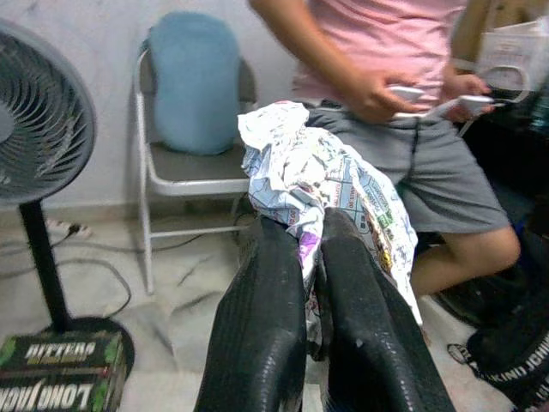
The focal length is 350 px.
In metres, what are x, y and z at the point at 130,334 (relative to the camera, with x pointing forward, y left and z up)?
(0.975, 0.405, -0.364)

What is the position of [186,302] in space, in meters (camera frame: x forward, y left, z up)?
(1.103, 0.281, -0.311)

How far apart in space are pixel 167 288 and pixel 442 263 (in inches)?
32.41

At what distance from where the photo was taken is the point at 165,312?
1.054 meters

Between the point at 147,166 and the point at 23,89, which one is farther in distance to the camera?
the point at 147,166

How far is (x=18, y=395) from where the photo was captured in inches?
26.85

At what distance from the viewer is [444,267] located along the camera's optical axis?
0.860m

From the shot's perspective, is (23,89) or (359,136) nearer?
(23,89)

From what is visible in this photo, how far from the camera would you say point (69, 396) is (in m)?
0.692

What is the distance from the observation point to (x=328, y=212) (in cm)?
9.3

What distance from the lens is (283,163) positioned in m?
0.091

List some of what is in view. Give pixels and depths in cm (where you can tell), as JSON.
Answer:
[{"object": "black bag", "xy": [520, 360], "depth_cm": 92.3}, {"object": "crumpled paper", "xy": [319, 190]}]

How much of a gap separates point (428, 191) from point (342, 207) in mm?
762

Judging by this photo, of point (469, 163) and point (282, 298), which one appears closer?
point (282, 298)

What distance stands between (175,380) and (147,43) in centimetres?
97.7

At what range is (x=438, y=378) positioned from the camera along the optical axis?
57mm

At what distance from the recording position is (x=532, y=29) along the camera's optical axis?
1.111m

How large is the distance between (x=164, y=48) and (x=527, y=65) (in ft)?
3.807
